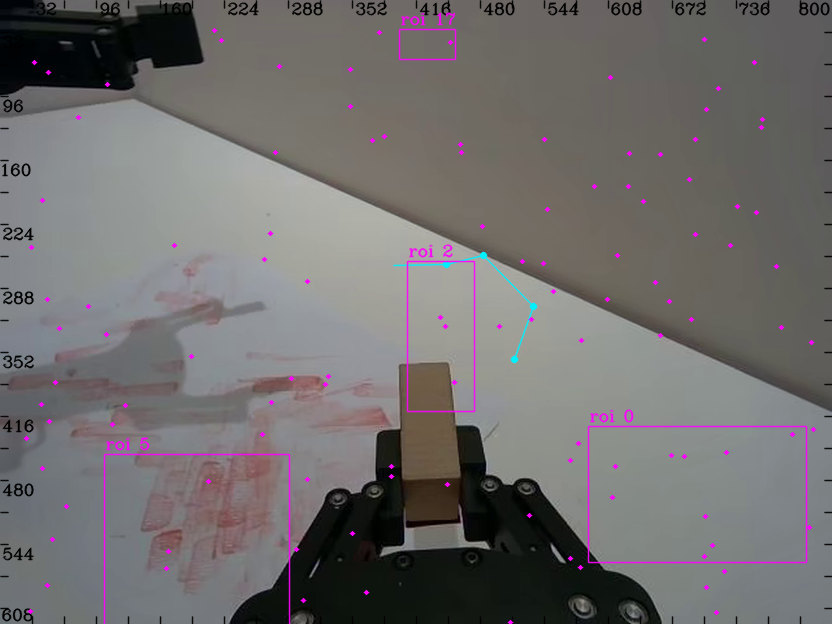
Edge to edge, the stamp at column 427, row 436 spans 0.018 m.
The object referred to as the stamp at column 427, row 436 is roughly 0.050 m long.
